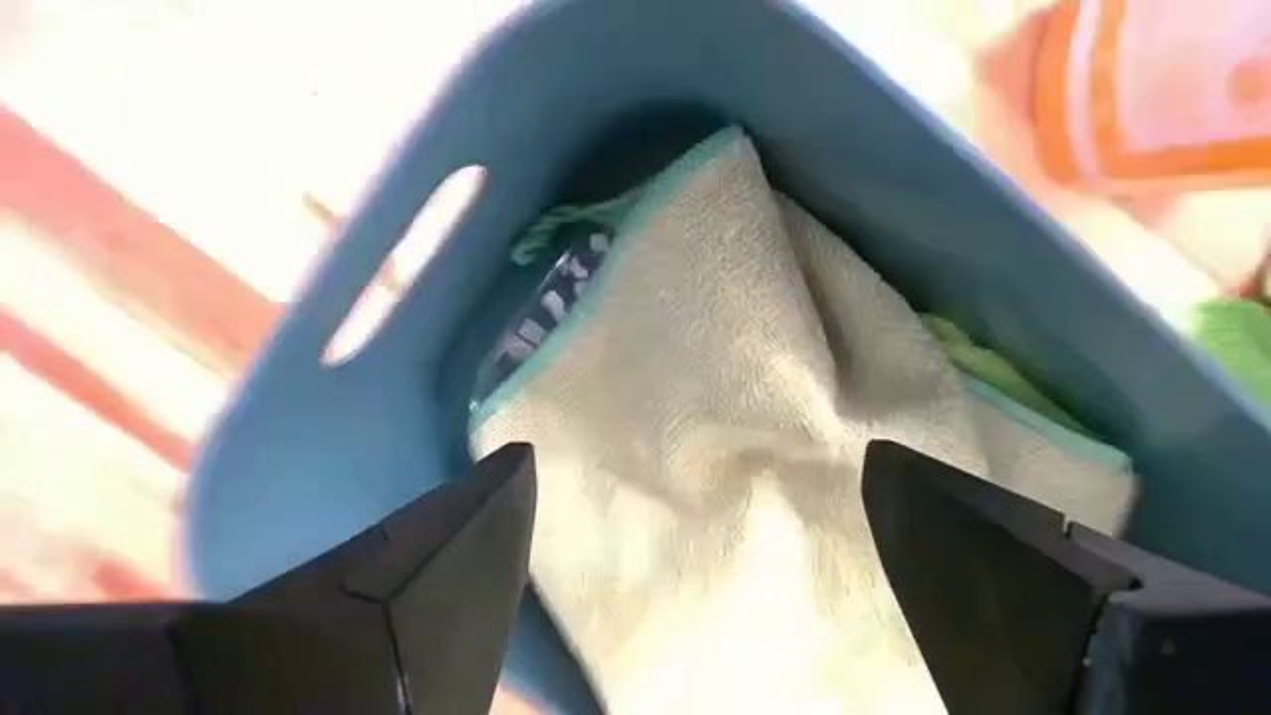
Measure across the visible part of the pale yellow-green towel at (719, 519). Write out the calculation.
True span: about 14.8 cm
Endpoints: (590, 673), (904, 302)
Span in the image = sqrt((904 - 590)^2 + (673 - 302)^2) = 486 px
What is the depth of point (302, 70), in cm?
23.3
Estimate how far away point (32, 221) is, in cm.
24.8
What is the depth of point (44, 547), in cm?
27.8
